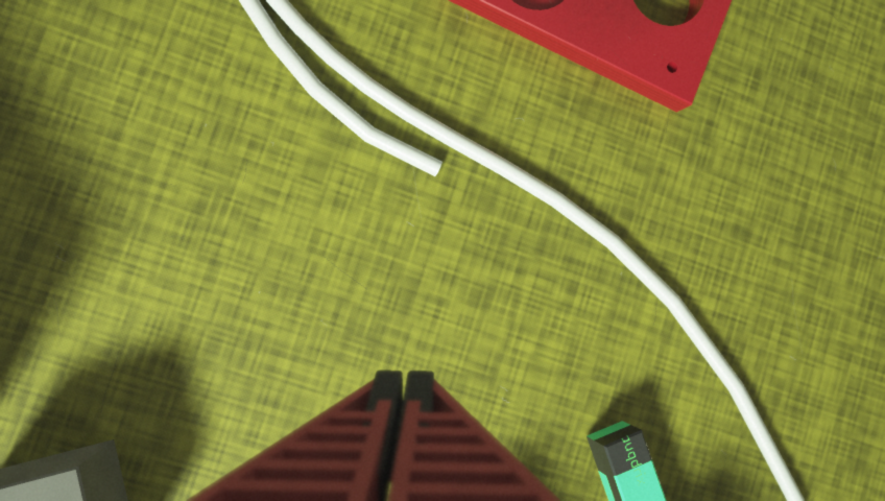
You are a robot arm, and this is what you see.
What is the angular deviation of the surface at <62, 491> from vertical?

90°

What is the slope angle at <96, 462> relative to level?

90°

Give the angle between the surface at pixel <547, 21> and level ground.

0°

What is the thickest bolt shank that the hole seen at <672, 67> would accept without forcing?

0.5 centimetres

